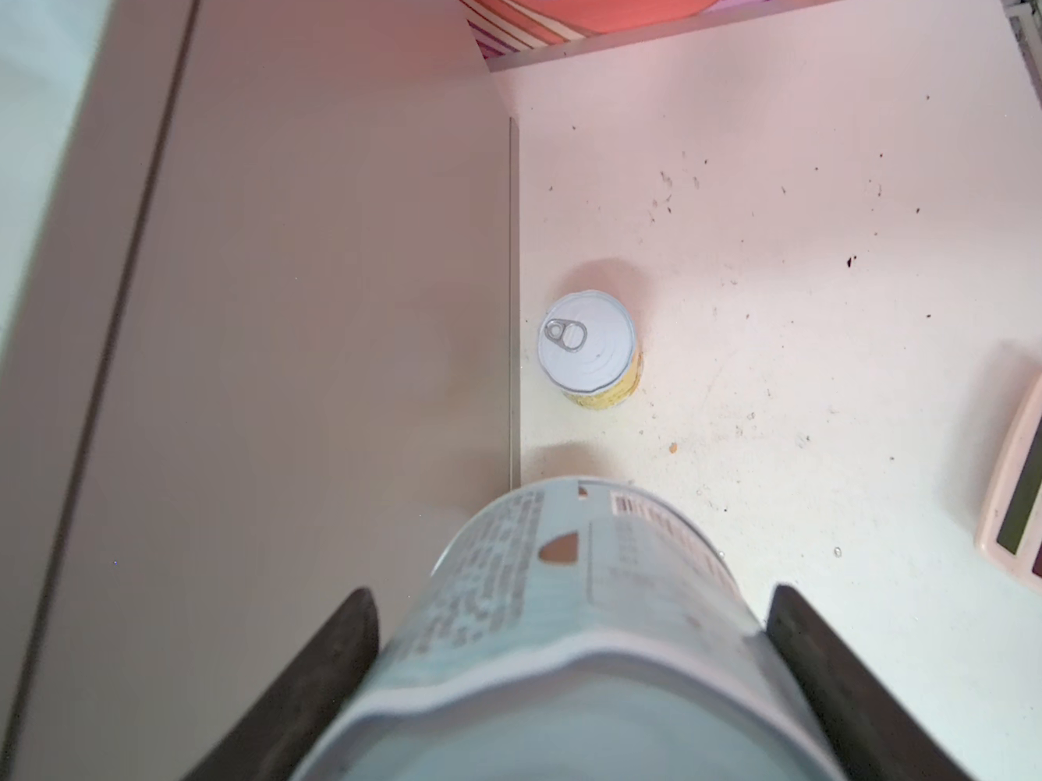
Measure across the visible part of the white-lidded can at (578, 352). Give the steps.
Real size ≈ 7.3 cm
Edge pixels: (540, 362), (636, 339)
Apparent size = √((636 - 540)² + (362 - 339)²) = 99 px
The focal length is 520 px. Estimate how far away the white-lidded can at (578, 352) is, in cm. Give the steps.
Distance from the camera = focal length · real size / apparent size = 520 · 7.3 / 99 = 38.3 cm
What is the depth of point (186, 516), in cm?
14.0
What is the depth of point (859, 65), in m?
0.473
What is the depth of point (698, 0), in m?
0.539
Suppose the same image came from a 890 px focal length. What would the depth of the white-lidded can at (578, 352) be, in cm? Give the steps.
Distance from the camera = focal length · real size / apparent size = 890 · 7.3 / 99 = 65.6 cm
